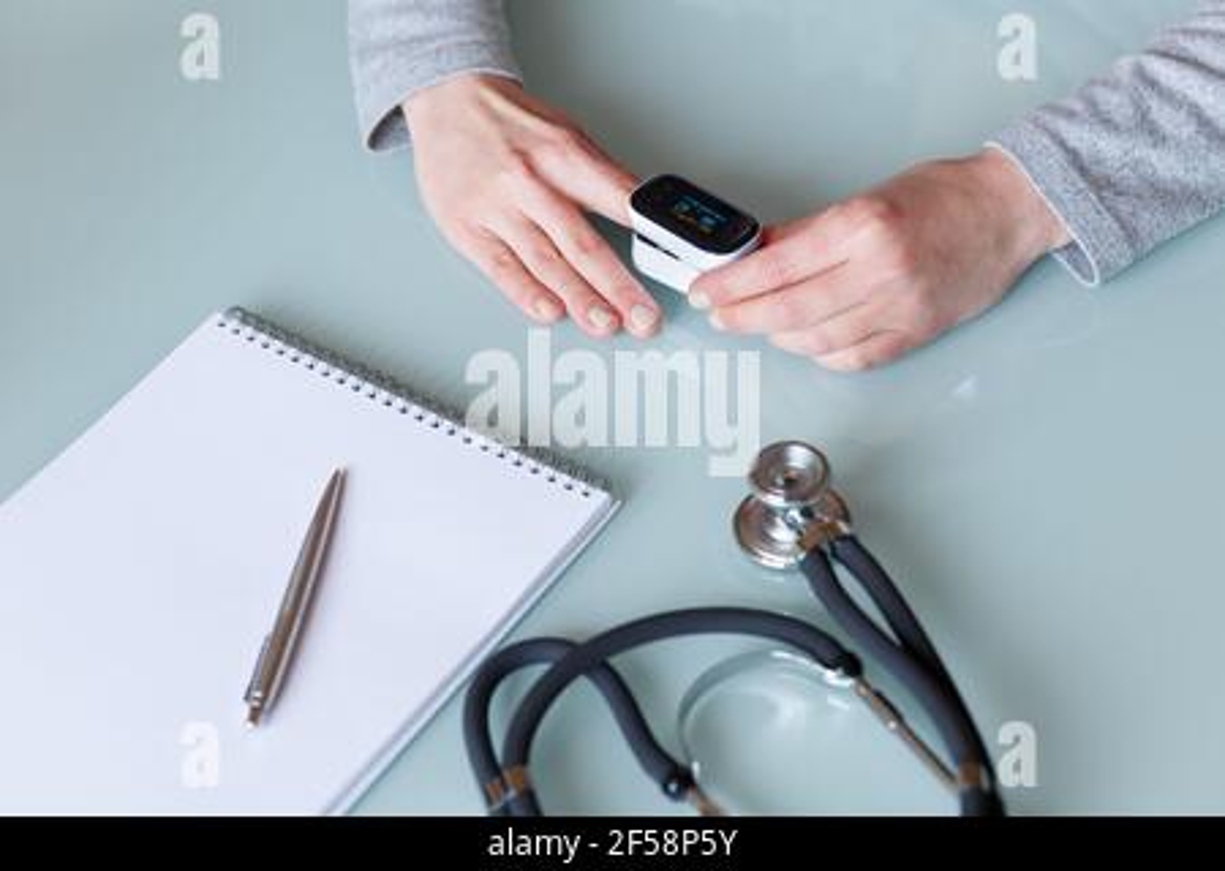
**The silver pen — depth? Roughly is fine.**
1.05 meters

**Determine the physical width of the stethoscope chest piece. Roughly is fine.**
0.05 meters

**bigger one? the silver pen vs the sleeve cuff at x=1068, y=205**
the silver pen

